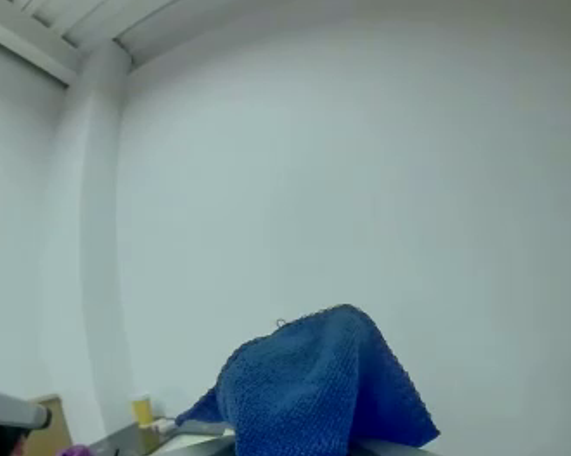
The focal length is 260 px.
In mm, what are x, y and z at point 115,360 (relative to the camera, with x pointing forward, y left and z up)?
(1163, 945, -661)

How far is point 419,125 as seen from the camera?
119.4 centimetres

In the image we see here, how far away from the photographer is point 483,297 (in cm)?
91.9

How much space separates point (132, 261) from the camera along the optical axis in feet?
4.588

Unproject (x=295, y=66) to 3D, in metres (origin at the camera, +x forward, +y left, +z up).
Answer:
(1.454, -0.046, 0.917)

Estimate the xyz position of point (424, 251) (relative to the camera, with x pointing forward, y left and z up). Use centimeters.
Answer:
(103.6, -58.8, -7.8)

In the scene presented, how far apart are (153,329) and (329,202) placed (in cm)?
111.8

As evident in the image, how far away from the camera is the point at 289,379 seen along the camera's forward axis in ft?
0.276

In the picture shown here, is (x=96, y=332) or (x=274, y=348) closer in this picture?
(x=274, y=348)

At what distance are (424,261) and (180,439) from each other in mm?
1306

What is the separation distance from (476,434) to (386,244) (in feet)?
3.156

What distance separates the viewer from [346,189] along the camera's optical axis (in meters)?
1.193

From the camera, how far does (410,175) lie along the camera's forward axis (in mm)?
1139

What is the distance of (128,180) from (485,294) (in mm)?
1999

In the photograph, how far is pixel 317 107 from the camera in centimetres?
134.2

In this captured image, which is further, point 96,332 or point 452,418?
point 96,332

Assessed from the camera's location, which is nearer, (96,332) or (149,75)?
(96,332)

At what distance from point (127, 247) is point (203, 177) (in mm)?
610

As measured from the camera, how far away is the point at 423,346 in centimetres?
92.9

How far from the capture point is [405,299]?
100.2 cm

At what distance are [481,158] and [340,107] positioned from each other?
71.5cm

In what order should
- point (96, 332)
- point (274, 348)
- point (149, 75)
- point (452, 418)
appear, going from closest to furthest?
1. point (274, 348)
2. point (452, 418)
3. point (96, 332)
4. point (149, 75)

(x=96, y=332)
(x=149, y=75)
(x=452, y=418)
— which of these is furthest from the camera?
(x=149, y=75)
